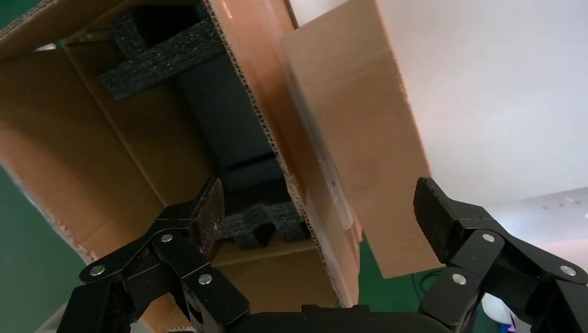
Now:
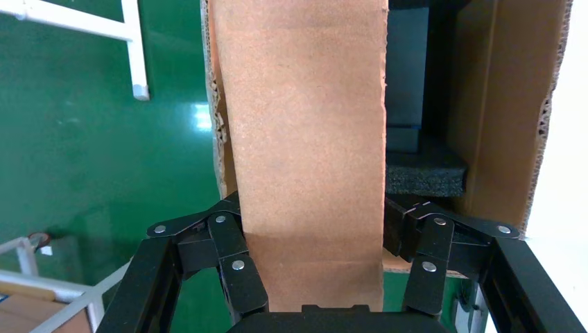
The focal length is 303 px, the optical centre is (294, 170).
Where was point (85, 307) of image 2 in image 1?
out of view
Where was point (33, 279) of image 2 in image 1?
out of view
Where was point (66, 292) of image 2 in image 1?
out of view
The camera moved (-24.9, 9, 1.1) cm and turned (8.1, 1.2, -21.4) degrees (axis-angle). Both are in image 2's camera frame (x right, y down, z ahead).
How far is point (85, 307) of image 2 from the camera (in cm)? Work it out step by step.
In image 1: out of view, so can't triangulate
Estimated depth ≈ 105.8 cm
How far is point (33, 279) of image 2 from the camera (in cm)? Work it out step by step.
In image 1: out of view, so can't triangulate
Estimated depth ≈ 113.1 cm
